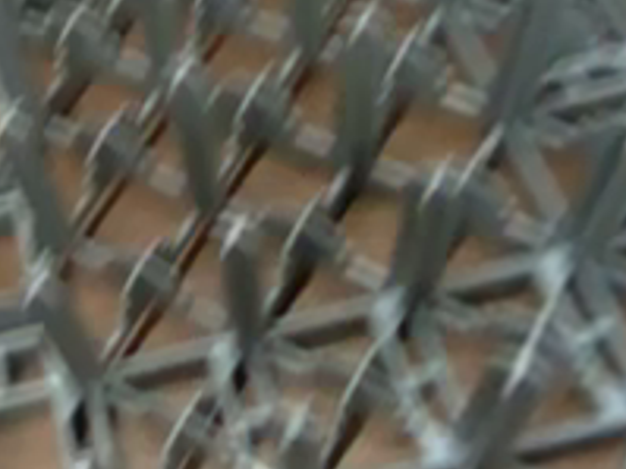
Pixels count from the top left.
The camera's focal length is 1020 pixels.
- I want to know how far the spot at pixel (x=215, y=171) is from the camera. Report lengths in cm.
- 34 cm
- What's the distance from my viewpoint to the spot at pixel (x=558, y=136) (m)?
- 0.37 m
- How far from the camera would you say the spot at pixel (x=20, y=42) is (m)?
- 0.39 m
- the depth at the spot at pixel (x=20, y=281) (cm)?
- 35 cm
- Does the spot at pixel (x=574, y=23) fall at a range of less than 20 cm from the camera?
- no
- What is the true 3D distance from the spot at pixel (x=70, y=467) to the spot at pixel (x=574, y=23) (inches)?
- 9 in
